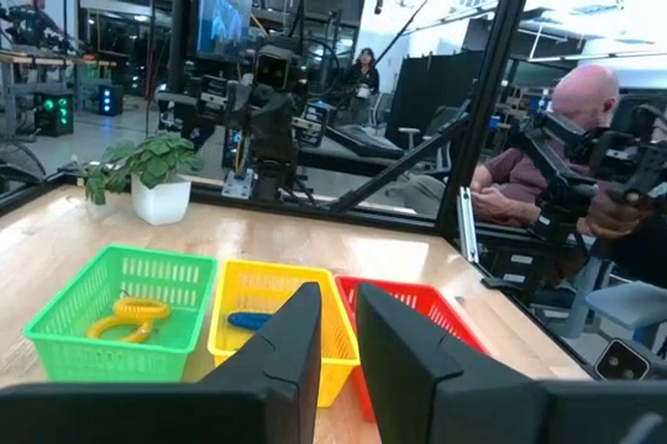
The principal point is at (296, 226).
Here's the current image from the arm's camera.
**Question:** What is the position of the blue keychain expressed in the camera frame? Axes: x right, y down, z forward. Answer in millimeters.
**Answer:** [-50, 92, 391]

